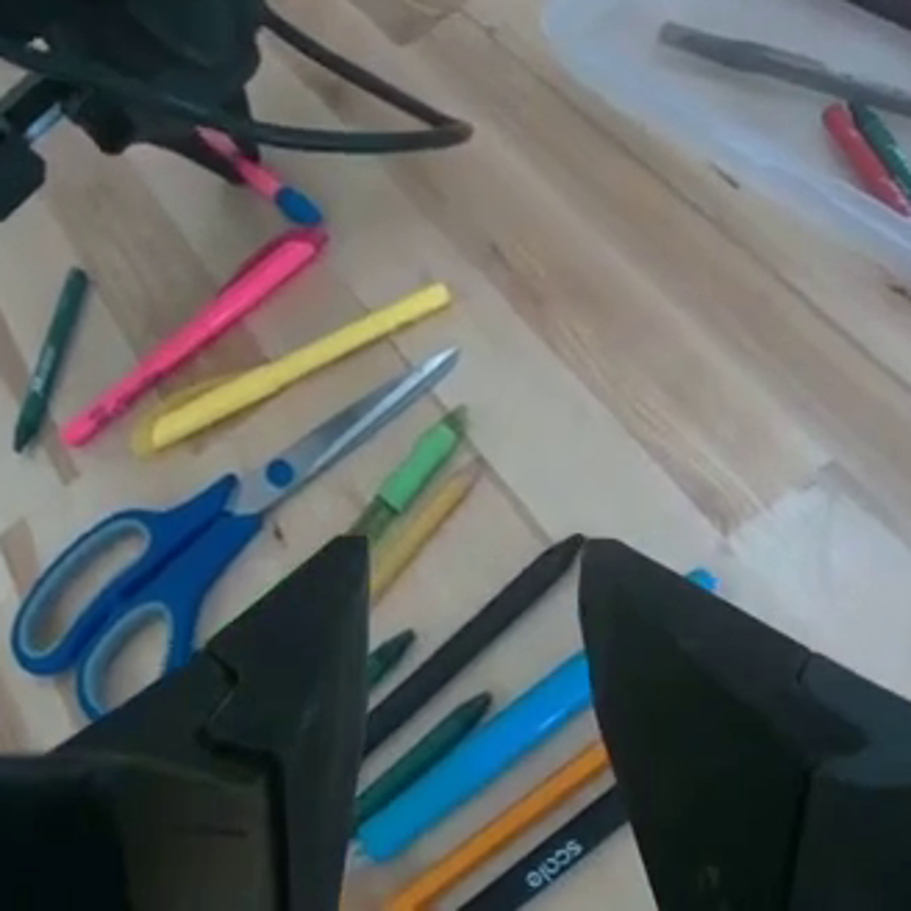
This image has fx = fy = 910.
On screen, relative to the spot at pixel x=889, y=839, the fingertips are higher.
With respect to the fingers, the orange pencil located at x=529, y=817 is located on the right.
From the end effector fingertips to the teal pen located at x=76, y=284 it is 345 mm.
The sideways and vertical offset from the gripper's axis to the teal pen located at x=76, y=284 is 153 mm left and 31 mm down.
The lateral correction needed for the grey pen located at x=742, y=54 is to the right.
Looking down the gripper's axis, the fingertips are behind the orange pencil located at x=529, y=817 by 115 mm.
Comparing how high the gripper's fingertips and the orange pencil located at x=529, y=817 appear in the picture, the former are higher.
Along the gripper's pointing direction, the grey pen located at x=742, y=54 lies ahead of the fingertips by 287 mm.
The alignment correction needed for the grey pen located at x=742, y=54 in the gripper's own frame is 127 mm right and 66 mm up.
